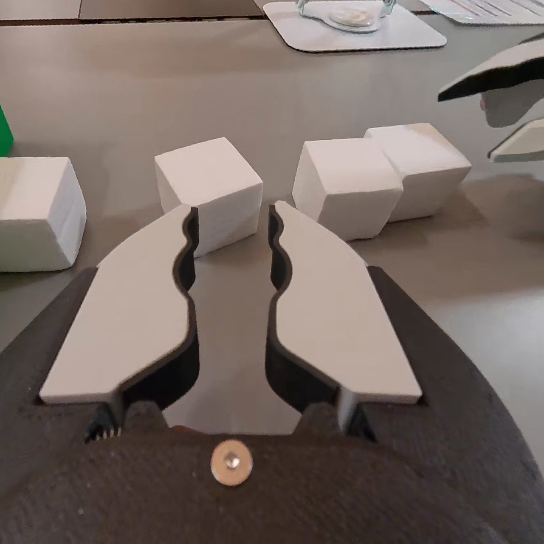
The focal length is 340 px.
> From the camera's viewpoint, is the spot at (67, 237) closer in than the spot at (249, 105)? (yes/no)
Yes.
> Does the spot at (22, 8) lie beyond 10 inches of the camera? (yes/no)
Yes.
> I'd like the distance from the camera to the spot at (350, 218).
I'd say 8.5 inches.
